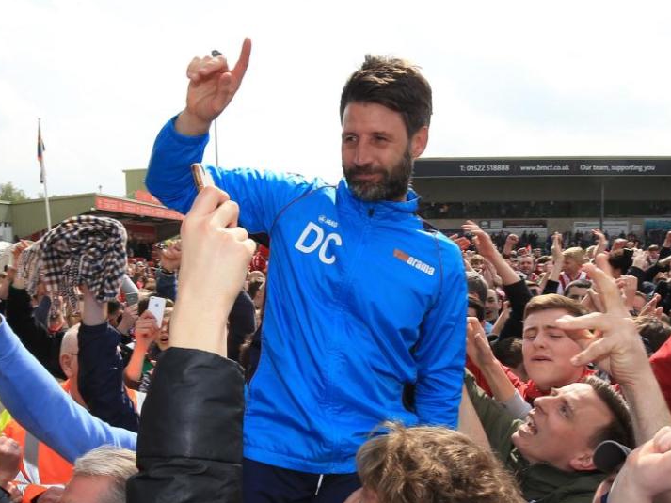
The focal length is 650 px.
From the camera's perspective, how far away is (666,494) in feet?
5.59

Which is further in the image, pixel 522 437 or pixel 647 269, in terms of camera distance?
pixel 647 269

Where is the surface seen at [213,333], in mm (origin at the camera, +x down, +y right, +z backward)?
(129, -192, -1034)

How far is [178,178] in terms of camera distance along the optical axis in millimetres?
2050

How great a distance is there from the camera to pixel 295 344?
207cm

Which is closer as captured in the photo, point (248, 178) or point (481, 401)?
point (248, 178)

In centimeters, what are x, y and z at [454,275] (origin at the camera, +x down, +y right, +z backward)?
(8, 41, -222)

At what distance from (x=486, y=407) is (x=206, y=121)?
1.91 m

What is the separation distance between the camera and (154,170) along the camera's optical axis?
2.04 metres

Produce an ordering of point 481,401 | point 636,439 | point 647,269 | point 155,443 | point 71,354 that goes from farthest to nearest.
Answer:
point 647,269 > point 71,354 > point 481,401 > point 636,439 > point 155,443

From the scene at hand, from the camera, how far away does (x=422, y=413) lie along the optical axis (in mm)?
2200

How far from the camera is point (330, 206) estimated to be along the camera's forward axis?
2.21 metres

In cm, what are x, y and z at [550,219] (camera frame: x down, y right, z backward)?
(-198, 1325, -3968)

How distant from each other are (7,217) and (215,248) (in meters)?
35.2

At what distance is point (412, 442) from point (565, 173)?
37399 millimetres

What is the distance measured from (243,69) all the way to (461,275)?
100 cm

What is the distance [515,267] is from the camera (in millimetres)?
12727

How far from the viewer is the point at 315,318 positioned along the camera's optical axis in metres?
2.06

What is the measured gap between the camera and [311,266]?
211cm

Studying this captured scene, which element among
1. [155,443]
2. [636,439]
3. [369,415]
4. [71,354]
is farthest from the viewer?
[71,354]

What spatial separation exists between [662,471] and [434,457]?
48 centimetres

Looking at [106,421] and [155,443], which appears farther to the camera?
[106,421]

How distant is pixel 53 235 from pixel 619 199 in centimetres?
4240
